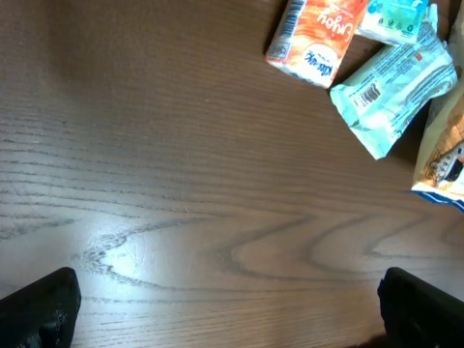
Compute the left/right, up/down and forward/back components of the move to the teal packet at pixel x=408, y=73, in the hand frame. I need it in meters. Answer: 0.156 metres to the right; 0.032 metres up; 0.208 metres forward.
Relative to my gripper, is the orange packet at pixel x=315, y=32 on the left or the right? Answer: Right.
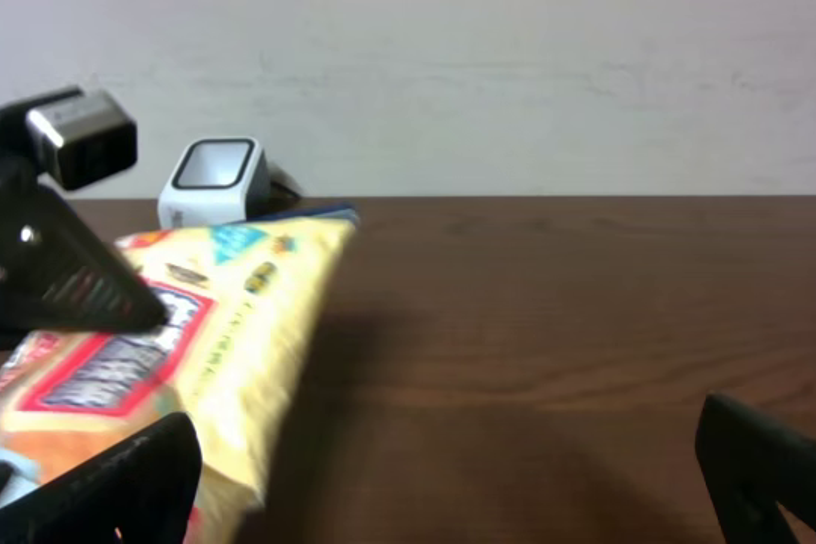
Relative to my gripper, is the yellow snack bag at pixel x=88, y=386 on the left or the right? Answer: Left.
